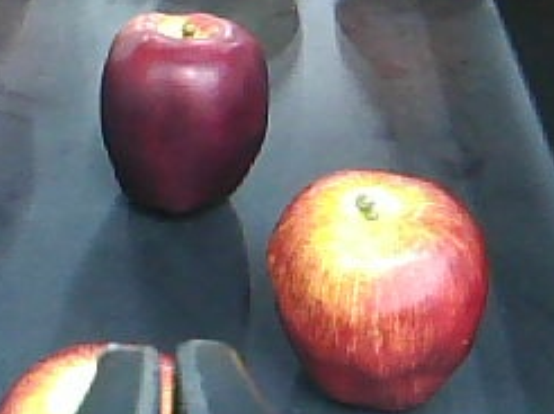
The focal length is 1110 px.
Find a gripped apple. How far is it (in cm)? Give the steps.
Location: (377, 264)
Edges: (377, 172), (377, 408)
Size in pixels = 408 - 172 = 236 px
Real size ≈ 8.3 cm
Distance from the camera = focal length · real size / size in pixels = 1110 · 8.3 / 236 = 39.0 cm
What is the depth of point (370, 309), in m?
0.364
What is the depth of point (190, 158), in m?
0.456
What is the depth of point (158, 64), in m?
0.451
